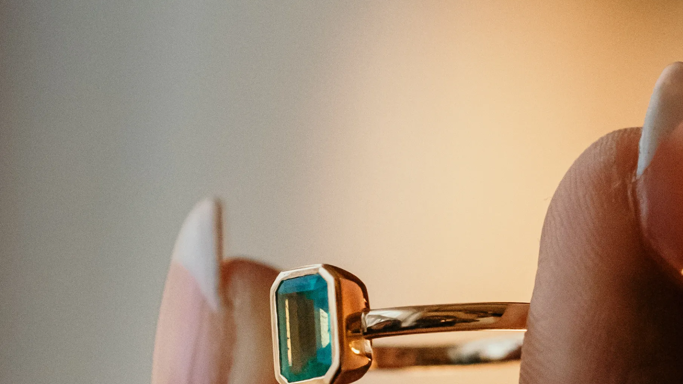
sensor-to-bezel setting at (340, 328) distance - 90 millimetres
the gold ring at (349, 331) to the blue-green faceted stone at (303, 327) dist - 4 millimetres
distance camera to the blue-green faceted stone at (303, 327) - 92 millimetres
